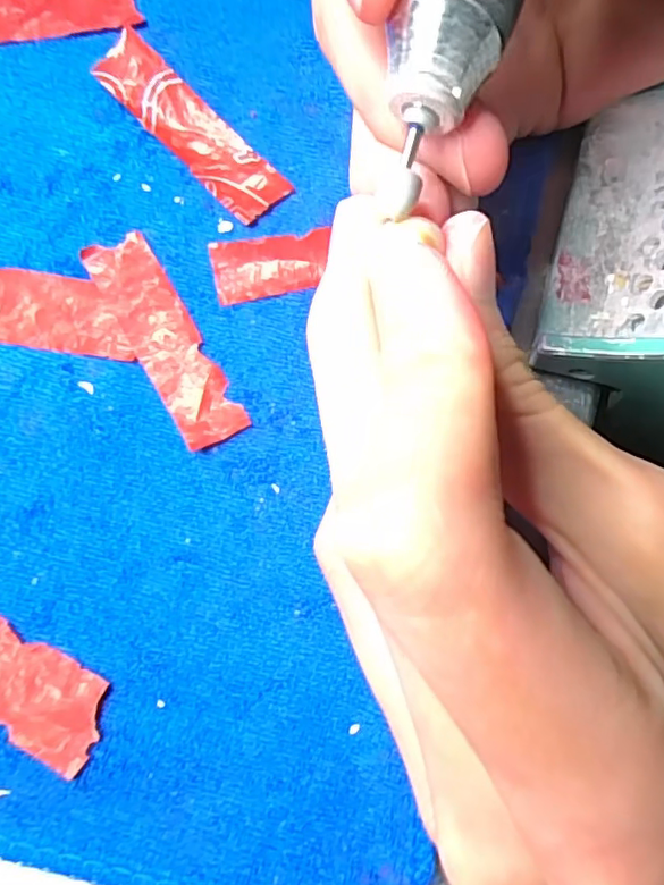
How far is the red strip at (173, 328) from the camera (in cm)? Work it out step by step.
Endpoints: (99, 246), (215, 445)
True size ≈ 5.7 cm
Size in the image = √((215 - 99)² + (445 - 246)²) = 230 px
Focal length ≈ 640 px
Depth = focal length · true size / size in the image = 640 · 5.7 / 230 = 15.9 cm
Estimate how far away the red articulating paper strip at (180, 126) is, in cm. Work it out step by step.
Endpoints: (109, 49), (270, 208)
True size ≈ 5.9 cm
Size in the image = √((270 - 109)² + (208 - 49)²) = 226 px
Depth = focal length · true size / size in the image = 640 · 5.9 / 226 = 16.7 cm
